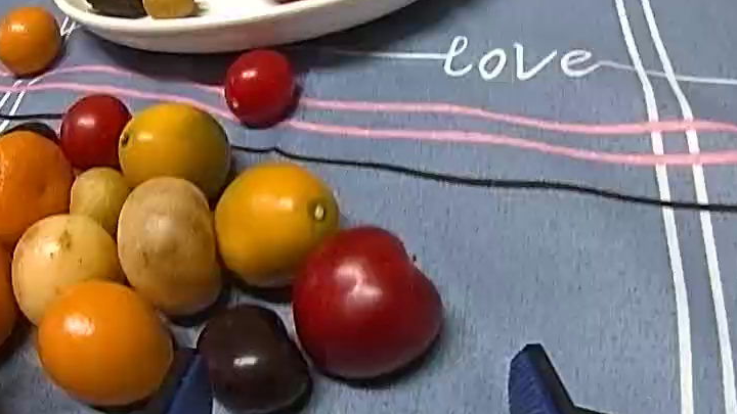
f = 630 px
Query: Would the dark plum have to move rightward in the picture to reach its centre? Format: JSON
Result: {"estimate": "yes"}
Query: Is there more horizontal room between the dark plum and the right edge of the photo than between it and the left edge? Format: JSON
Result: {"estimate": "yes"}
